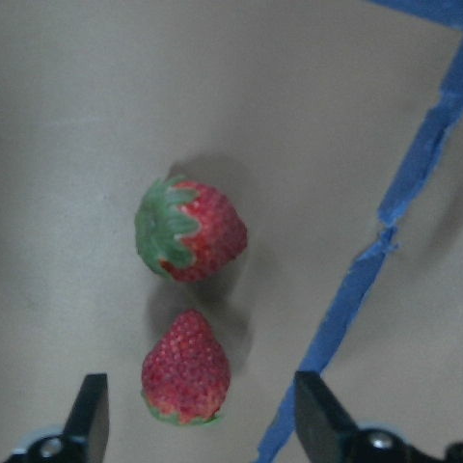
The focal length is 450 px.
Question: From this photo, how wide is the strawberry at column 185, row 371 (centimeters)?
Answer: 3.0 cm.

